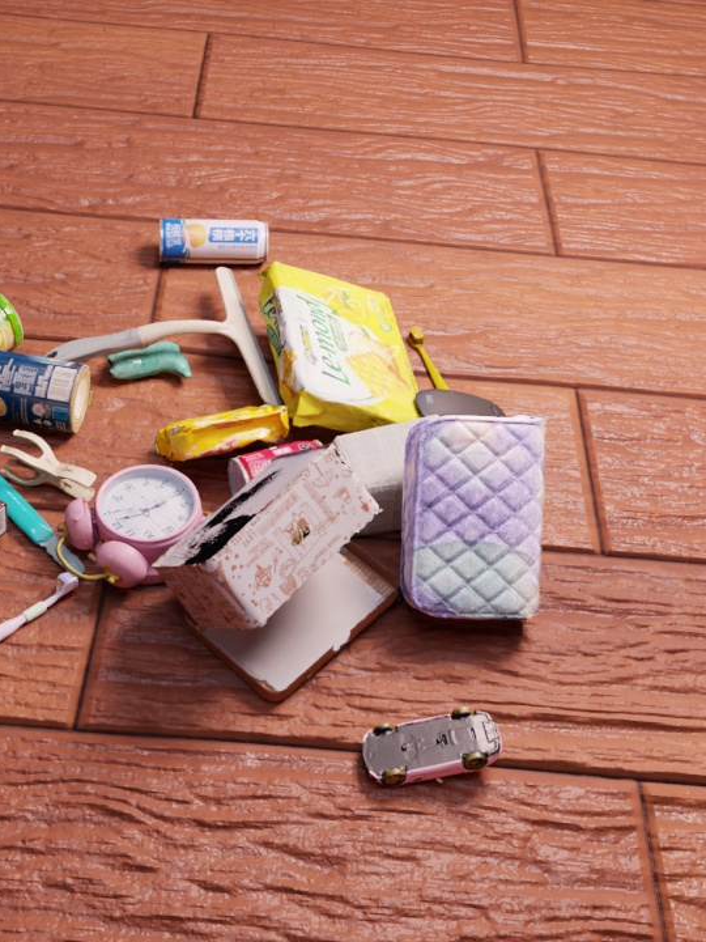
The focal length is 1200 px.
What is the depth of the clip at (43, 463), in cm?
121.9
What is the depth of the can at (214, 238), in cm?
149.0
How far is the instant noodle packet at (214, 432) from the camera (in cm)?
124.7
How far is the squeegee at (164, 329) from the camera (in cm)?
132.9
